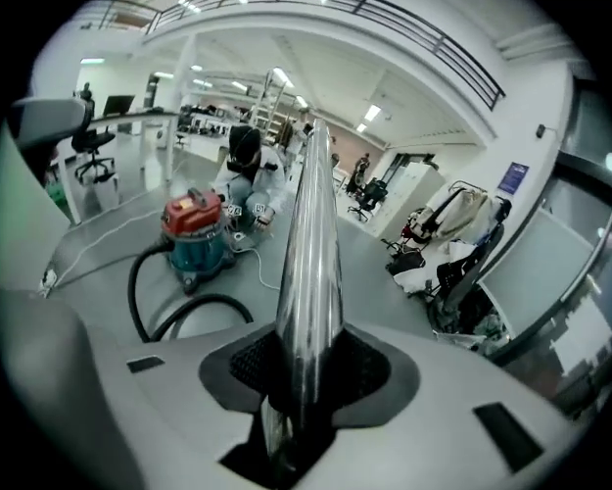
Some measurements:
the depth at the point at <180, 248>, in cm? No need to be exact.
Looks like 59 centimetres.

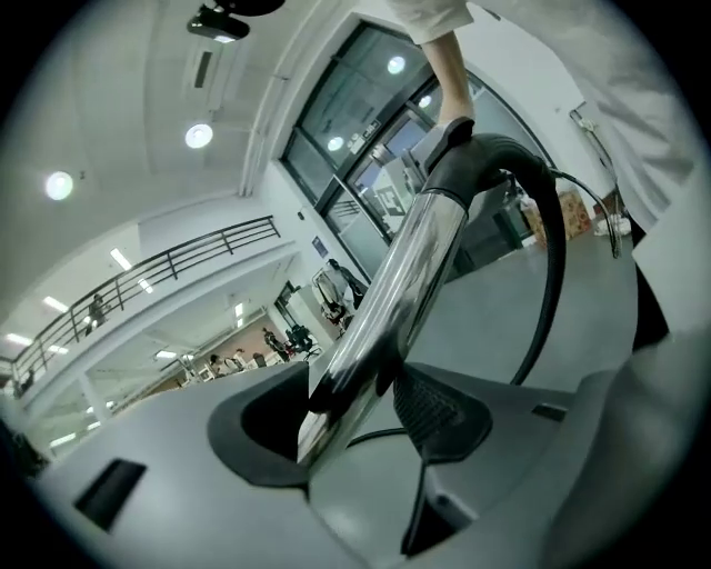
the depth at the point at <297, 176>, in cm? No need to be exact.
Looks like 372 centimetres.

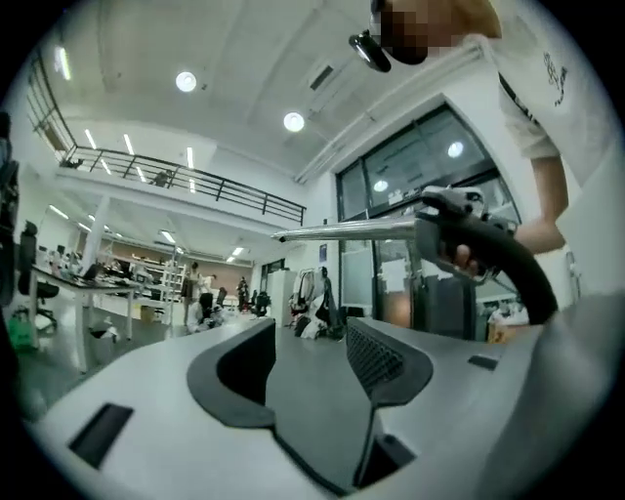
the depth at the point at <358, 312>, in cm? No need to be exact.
Looks like 317 centimetres.

